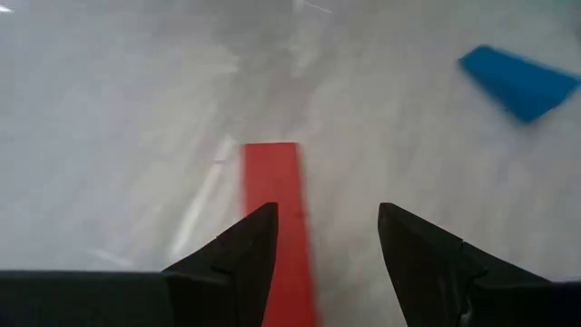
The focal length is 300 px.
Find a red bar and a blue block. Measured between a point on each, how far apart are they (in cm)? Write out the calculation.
Red bar: at (270, 173), depth ≈ 14.4 cm
Blue block: at (529, 86), depth ≈ 18.1 cm
Gap across the image ≈ 16.7 cm
Depth gap = 18.1 - 14.4 = 3.7 cm
Distance = √(gap across the image² + depth gap²) = √(16.7² + 3.7²) = 17.1 cm
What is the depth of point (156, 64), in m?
0.172
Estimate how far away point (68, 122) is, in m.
0.154
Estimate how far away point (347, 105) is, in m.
0.180
